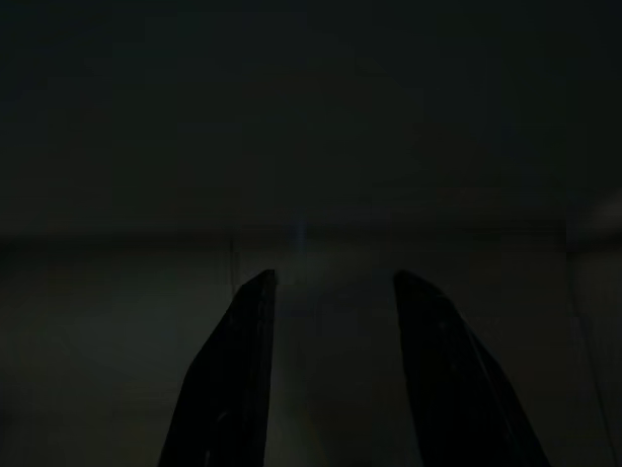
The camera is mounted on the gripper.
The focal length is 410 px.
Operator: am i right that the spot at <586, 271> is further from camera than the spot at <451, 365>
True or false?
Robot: true
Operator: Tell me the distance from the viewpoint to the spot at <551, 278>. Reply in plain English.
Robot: Maybe 0.712 m.
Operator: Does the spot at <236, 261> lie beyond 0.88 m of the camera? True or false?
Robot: false
